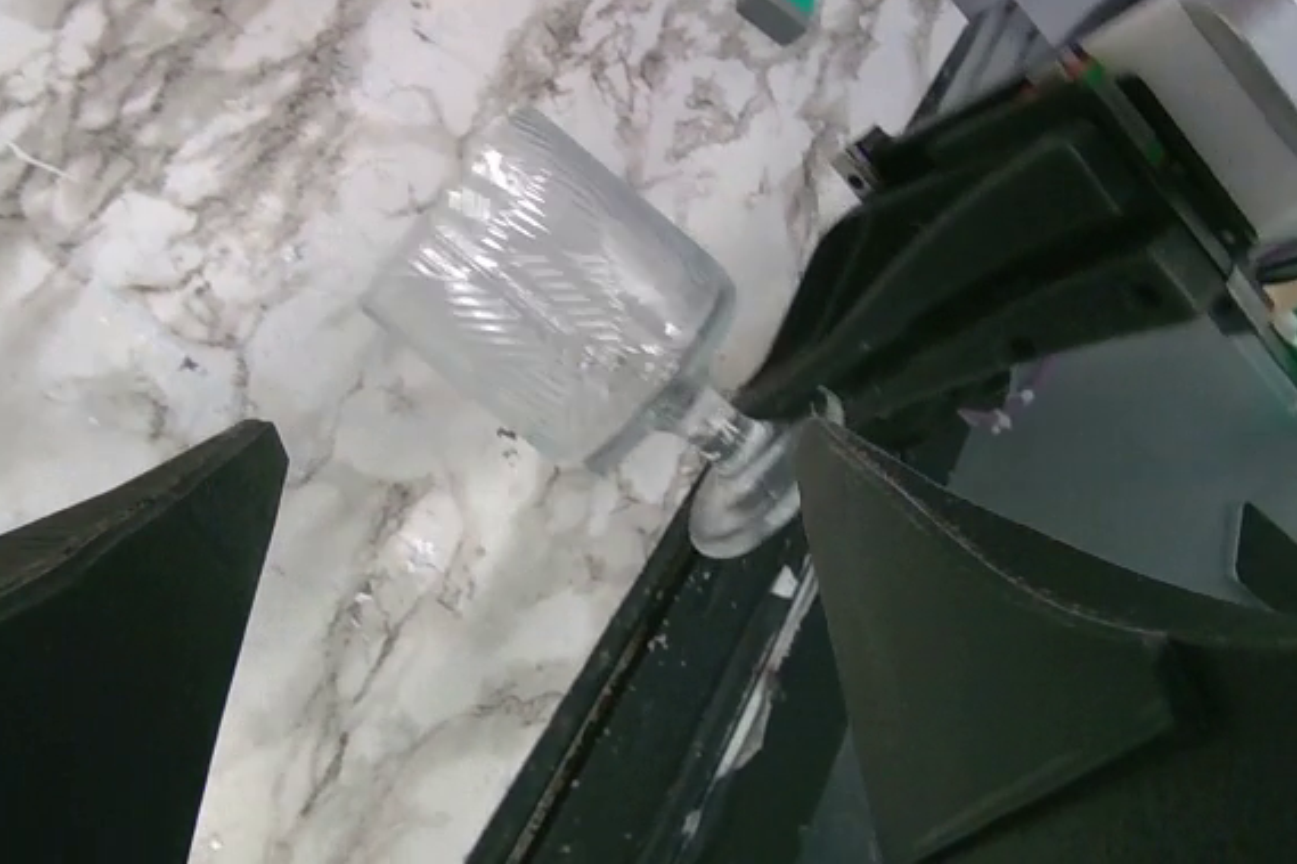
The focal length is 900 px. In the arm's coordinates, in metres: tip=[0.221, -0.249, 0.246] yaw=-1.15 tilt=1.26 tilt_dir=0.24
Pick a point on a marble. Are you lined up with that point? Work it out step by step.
Marble: pixel (185, 26)
Where the gripper would land if lowered vertically: (264, 551)
Error right in the image ~ -0.057 m
Error up in the image ~ 0.212 m
Image right, in the arm's axes = (cos(yaw), sin(yaw)) = (cos(-1.15), sin(-1.15)) = (0.408, -0.913)
Image up, in the arm's axes = (-sin(yaw), cos(yaw)) = (0.913, 0.408)
Move = error right * image right + error up * image up = -0.057 * (0.408, -0.913) + 0.212 * (0.913, 0.408) = (0.170, 0.139) m
Goal = tip + move = (0.221, -0.249) + (0.170, 0.139) = (0.391, -0.110) m
Length of the move = sqrt(0.170**2 + 0.139**2) = 0.220 m
Lined up (within 0.02 m)? 0.220 >= 0.02, so no
